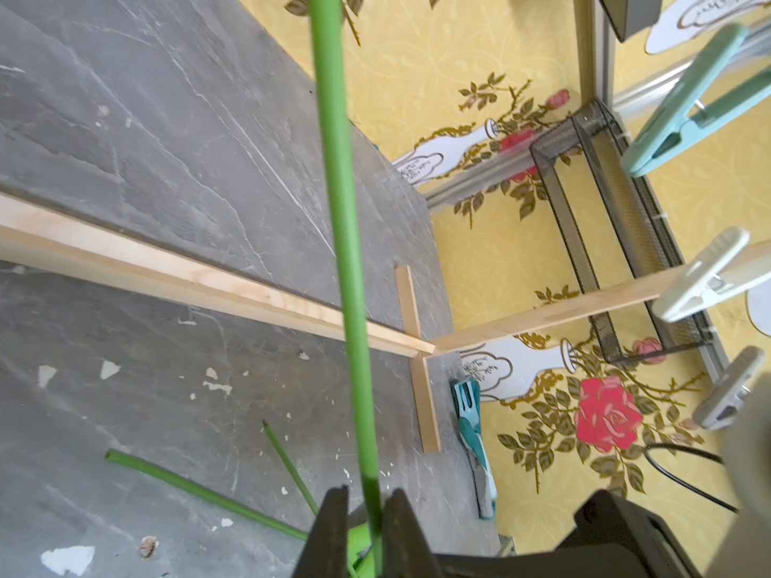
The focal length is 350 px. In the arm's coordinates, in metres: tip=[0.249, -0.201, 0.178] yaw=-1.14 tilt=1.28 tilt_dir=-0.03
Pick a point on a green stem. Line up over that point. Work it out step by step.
Green stem: pixel (126, 460)
Where the gripper would land: (78, 525)
Gap right in the picture ~ 0.012 m
Gap up in the picture ~ 0.030 m
Picture right, in the arm's axes = (cos(yaw), sin(yaw)) = (cos(-1.14), sin(-1.14)) = (0.418, -0.909)
Picture up, in the arm's axes = (-sin(yaw), cos(yaw)) = (0.909, 0.418)
Move = gap right * picture right + gap up * picture up = 0.012 * (0.418, -0.909) + 0.030 * (0.909, 0.418) = (0.032, 0.002) m
New position = tip + move = (0.249, -0.201) + (0.032, 0.002) = (0.281, -0.199) m
Distance to move = sqrt(0.032**2 + 0.002**2) = 0.032 m
Lined up before the move (within 0.02 m)? 0.032 >= 0.02, so no
